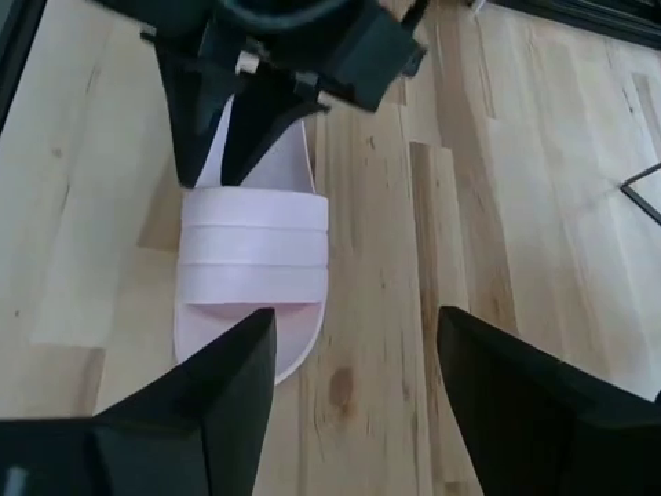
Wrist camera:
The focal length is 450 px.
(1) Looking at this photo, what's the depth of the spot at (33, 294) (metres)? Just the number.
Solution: 0.27
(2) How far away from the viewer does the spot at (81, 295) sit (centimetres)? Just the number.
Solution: 28
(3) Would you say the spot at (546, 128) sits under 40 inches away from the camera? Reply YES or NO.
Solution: YES.
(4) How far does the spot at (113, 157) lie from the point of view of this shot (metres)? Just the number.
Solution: 0.32
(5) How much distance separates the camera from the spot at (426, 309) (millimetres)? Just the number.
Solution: 351
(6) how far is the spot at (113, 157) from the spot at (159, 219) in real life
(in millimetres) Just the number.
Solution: 59
